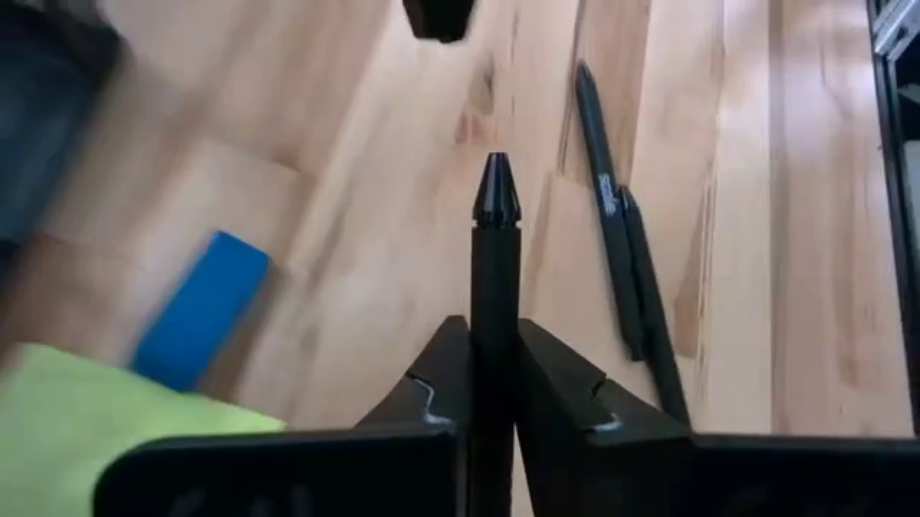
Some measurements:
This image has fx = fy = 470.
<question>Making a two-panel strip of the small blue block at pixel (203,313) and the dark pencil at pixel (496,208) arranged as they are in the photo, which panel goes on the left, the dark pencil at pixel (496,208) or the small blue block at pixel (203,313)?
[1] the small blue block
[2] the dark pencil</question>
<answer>1</answer>
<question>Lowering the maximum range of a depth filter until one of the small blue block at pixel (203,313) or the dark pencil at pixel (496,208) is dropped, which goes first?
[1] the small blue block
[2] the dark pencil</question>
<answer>1</answer>
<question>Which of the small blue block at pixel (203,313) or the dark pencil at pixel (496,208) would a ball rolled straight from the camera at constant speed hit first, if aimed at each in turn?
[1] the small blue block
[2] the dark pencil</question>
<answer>2</answer>
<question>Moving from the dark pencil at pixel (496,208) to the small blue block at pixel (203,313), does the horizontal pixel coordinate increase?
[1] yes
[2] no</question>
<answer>2</answer>
